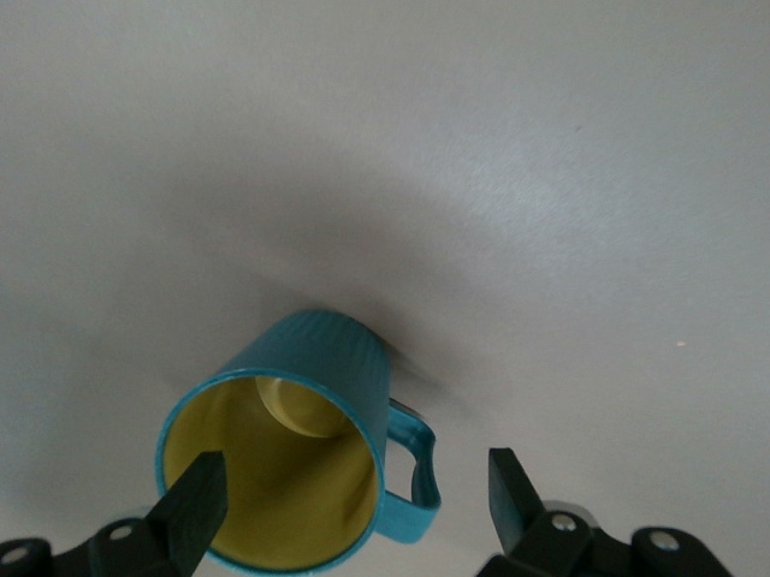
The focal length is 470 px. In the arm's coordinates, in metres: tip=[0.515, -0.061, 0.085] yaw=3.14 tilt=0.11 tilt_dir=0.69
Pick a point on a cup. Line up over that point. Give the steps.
Cup: at (301, 415)
Going straight down, the gripper lands at: (379, 371)
Offset right in the image ≈ -0.043 m
Offset up in the image ≈ -0.025 m
Image right, in the arm's axes = (cos(yaw), sin(yaw)) = (cos(3.14), sin(3.14)) = (-1.000, 0.002)
Image up, in the arm's axes = (-sin(yaw), cos(yaw)) = (-0.002, -1.000)
Move = offset right × image right + offset up × image up = -0.043 × (-1.000, 0.002) + (-0.025) × (-0.002, -1.000) = (0.043, 0.025) m
Goal = tip + move = (0.515, -0.061) + (0.043, 0.025) = (0.558, -0.036) m
Distance to move = √(0.043² + 0.025²) = 0.050 m
Lined up to begin with (within 0.02 m)? 0.050 ≥ 0.02, so no
